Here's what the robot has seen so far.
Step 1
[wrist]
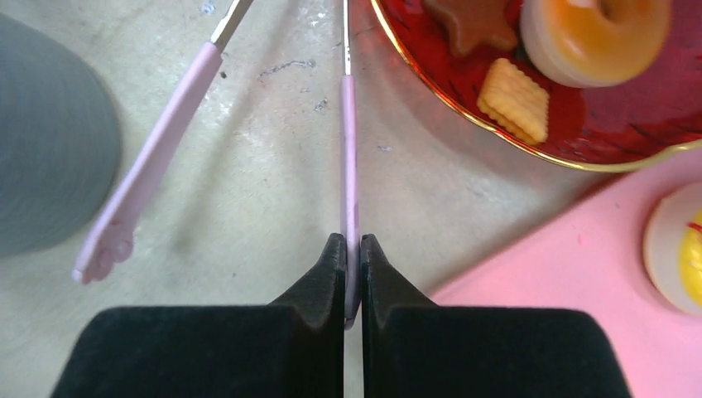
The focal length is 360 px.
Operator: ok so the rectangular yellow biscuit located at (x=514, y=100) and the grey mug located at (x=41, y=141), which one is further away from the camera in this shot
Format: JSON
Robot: {"answer": "rectangular yellow biscuit"}
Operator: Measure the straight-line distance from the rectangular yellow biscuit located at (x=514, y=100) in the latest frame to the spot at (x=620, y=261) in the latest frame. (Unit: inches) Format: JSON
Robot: {"answer_in": 4.4}
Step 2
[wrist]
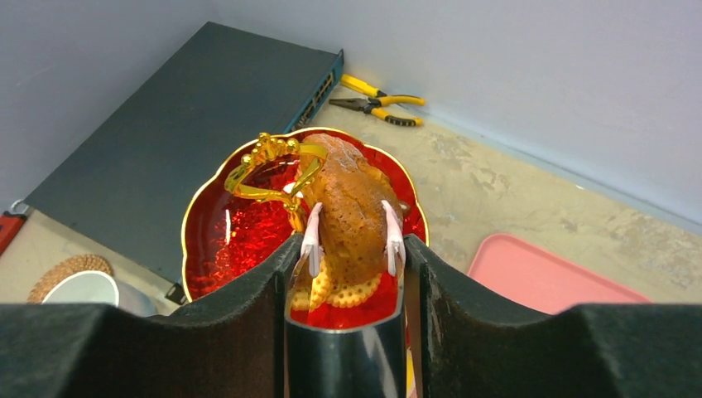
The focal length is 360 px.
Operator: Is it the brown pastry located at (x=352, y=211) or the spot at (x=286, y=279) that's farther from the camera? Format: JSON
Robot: {"answer": "brown pastry located at (x=352, y=211)"}
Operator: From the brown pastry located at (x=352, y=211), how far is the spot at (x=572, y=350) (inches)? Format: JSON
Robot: {"answer_in": 5.3}
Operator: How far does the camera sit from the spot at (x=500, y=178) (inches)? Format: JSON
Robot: {"answer_in": 20.7}
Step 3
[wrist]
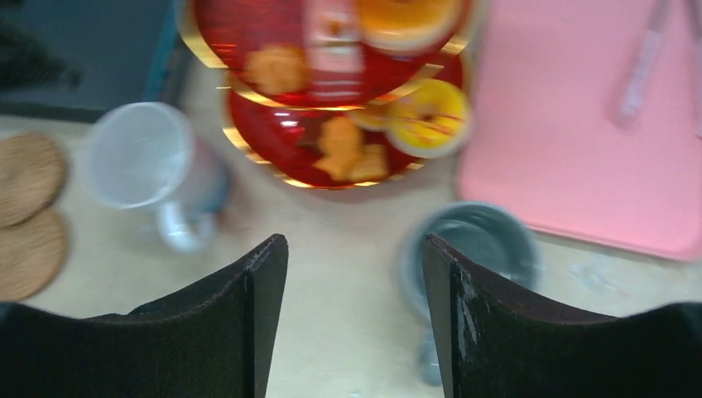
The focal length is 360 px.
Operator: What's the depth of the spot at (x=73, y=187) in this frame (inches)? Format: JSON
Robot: {"answer_in": 14.7}
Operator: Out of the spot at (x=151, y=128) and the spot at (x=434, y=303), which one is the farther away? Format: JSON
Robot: {"answer": "spot at (x=151, y=128)"}
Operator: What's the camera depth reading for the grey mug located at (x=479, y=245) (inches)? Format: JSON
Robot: {"answer_in": 12.5}
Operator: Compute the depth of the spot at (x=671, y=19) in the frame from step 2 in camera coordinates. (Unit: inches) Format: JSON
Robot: {"answer_in": 14.0}
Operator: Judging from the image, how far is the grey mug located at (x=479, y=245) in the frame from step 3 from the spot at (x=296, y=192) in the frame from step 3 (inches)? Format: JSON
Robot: {"answer_in": 7.0}
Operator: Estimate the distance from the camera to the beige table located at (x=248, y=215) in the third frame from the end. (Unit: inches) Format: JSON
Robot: {"answer_in": 6.8}
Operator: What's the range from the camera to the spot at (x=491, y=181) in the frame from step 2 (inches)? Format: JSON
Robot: {"answer_in": 20.7}
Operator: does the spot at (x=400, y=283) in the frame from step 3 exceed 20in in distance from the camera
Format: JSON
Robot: {"answer": false}
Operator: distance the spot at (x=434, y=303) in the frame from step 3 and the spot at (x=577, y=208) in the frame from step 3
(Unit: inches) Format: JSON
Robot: {"answer_in": 10.3}
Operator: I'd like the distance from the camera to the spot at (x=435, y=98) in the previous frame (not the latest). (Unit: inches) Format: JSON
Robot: {"answer_in": 23.3}
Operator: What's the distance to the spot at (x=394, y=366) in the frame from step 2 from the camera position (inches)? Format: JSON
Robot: {"answer_in": 4.2}
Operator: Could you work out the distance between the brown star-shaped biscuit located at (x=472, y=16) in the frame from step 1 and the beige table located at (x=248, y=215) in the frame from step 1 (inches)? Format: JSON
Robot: {"answer_in": 5.6}
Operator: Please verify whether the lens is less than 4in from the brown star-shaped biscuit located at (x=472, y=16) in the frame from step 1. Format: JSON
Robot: {"answer": false}
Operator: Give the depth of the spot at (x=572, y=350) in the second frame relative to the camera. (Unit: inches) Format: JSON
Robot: {"answer_in": 1.5}
